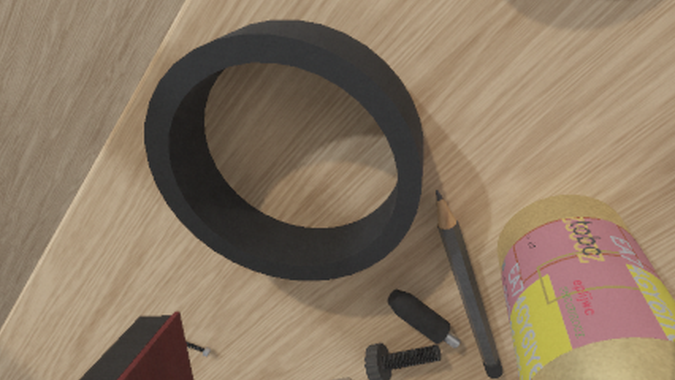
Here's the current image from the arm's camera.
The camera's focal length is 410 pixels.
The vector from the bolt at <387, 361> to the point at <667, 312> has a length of 13 cm.
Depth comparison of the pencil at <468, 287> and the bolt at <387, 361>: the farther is the bolt.
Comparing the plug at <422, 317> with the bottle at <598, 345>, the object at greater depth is the plug.
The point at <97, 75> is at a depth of 122 cm.
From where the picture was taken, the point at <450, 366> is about 21 cm away.
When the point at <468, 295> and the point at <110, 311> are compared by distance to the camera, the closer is the point at <468, 295>.
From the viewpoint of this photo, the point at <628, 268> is 11 cm away.
